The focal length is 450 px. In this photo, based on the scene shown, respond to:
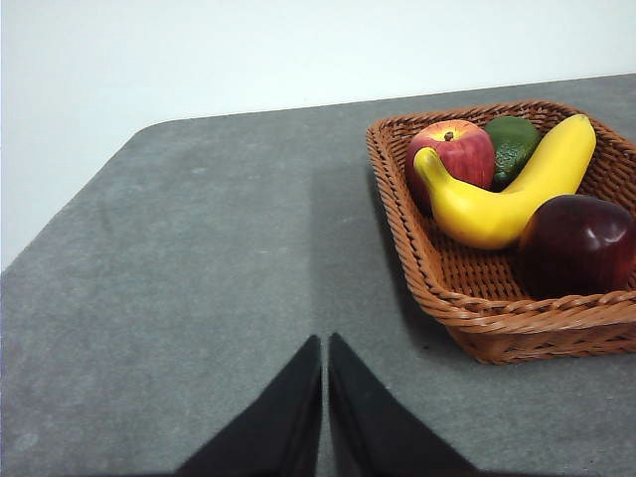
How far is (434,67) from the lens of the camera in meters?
0.69

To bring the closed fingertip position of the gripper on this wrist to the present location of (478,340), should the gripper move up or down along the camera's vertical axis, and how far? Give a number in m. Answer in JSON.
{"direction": "down", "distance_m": 0.023}

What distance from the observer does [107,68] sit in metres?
0.66

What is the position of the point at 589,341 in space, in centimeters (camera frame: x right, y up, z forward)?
(13.6, -5.3, 23.4)

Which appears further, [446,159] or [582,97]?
[582,97]

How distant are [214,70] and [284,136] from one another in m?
0.17

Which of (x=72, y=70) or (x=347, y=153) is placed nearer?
(x=347, y=153)

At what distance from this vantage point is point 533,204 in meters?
0.30

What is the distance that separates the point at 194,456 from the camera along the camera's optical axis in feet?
0.23

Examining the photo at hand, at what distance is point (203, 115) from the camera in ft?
2.31

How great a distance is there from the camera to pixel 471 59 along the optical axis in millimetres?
683

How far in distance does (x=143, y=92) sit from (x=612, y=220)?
64.6 cm

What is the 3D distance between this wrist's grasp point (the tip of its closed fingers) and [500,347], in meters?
0.14

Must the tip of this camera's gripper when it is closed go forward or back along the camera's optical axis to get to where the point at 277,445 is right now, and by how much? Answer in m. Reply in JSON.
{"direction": "back", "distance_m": 0.050}

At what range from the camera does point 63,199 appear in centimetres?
76.7

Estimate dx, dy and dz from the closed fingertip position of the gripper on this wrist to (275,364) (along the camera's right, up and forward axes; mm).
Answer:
(-31, -46, 148)

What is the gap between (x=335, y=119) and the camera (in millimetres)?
650

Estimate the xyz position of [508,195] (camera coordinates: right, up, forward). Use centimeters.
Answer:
(12.4, 3.0, 30.8)

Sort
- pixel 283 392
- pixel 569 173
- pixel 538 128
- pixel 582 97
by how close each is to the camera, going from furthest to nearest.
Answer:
pixel 582 97 > pixel 538 128 > pixel 569 173 > pixel 283 392

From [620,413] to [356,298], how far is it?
161 millimetres

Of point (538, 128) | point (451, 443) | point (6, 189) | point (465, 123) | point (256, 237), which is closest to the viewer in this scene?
point (451, 443)

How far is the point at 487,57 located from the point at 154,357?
0.63m

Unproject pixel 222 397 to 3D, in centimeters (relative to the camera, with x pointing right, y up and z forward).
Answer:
(-5.8, -8.9, 25.4)

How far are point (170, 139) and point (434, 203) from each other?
18.45 inches

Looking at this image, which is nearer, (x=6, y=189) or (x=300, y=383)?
(x=300, y=383)

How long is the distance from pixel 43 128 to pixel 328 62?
45.2 centimetres

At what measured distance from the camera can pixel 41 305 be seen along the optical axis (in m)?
0.34
